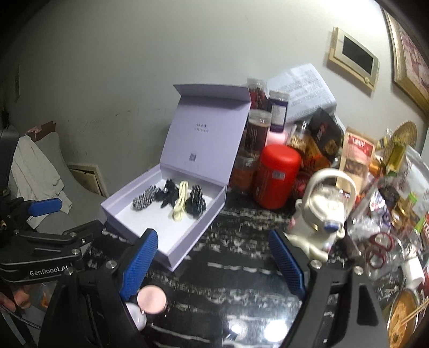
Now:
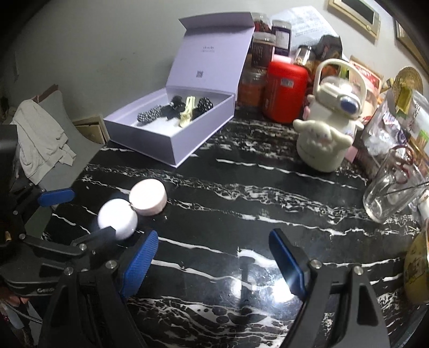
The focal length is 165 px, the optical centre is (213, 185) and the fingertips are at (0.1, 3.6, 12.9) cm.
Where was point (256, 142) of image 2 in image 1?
[244, 240]
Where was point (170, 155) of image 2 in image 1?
[167, 261]
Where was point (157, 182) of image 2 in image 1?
[158, 289]
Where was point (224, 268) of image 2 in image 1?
out of view
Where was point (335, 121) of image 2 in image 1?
[315, 238]
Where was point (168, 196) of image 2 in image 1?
[168, 300]
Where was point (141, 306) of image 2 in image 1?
out of view
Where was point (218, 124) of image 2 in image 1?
[209, 221]
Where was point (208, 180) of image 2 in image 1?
[200, 285]
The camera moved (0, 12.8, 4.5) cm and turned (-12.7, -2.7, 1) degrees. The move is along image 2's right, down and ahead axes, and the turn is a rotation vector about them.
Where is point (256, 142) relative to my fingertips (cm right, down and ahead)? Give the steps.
Same point in image 1: (244, 240)
Lens distortion: too large to triangulate
Depth ≈ 31.3 cm
Right of the camera ≈ 8.6 cm
Down from the camera ≈ -8.5 cm
Offset = (right, down, depth) - fingertips = (8.6, -8.5, 31.3) - (0.1, 3.6, 12.9) = (8.5, -12.1, 18.4) cm
Between the fingers? no
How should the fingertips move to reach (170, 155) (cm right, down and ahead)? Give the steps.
Same point in image 1: (167, 261)
Lens distortion: too large to triangulate
Depth ≈ 25.1 cm
Right of the camera ≈ -6.7 cm
Down from the camera ≈ -4.7 cm
Offset = (right, down, depth) - fingertips = (-6.7, -4.7, 25.1) - (0.1, 3.6, 12.9) = (-6.8, -8.3, 12.2) cm
Between the fingers? no
